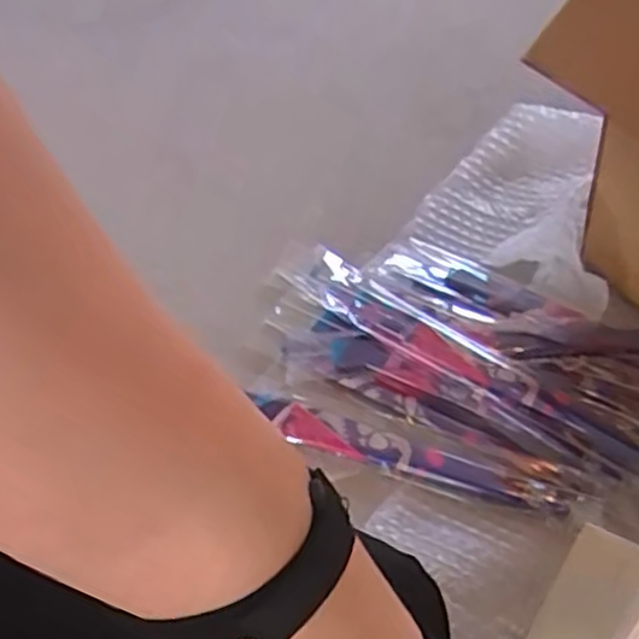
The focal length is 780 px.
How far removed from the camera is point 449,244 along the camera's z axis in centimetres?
125.4

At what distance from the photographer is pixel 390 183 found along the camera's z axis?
1.800m

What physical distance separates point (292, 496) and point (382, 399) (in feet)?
2.665

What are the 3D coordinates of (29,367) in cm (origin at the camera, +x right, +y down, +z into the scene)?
(-6.9, 1.3, 20.7)

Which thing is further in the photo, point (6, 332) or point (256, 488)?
point (256, 488)

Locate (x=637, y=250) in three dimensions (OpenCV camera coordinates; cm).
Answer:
(42.8, -9.6, 102.0)

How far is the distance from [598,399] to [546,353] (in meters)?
0.101

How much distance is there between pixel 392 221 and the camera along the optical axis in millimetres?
1734

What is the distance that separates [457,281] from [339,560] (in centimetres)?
95.6

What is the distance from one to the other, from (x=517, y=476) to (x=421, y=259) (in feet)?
1.330

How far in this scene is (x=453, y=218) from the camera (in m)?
1.305

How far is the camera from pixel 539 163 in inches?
53.80

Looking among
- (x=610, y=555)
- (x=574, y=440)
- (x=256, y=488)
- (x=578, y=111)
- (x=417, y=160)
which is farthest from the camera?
(x=417, y=160)

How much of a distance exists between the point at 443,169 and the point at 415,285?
0.498 m

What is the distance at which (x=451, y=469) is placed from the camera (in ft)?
3.274

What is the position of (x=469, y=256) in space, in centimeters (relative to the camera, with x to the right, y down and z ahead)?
(23.9, -9.8, 122.9)

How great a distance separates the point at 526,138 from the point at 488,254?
304 millimetres

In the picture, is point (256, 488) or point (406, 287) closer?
point (256, 488)

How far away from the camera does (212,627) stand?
268mm

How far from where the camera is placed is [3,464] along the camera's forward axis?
0.716 ft

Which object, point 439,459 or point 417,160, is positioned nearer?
point 439,459

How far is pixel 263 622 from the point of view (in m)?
0.262

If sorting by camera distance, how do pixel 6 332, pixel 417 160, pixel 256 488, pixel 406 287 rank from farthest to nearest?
pixel 417 160
pixel 406 287
pixel 256 488
pixel 6 332
